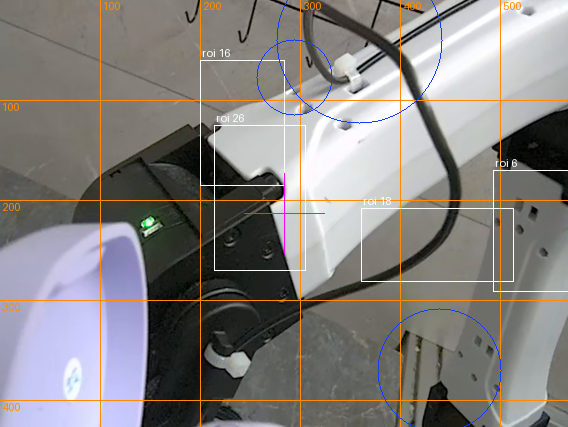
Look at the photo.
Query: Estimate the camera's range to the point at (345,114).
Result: Approximately 22.5 cm.
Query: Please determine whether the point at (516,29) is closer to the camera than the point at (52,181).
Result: Yes.
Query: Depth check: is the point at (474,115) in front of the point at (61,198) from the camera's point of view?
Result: Yes.
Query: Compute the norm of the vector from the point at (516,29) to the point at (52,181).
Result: Approximately 80.9 cm.
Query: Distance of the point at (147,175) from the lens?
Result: Approximately 22.1 cm.
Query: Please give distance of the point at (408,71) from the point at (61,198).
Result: Approximately 70.6 cm.
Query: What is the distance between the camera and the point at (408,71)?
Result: Approximately 22.7 cm.
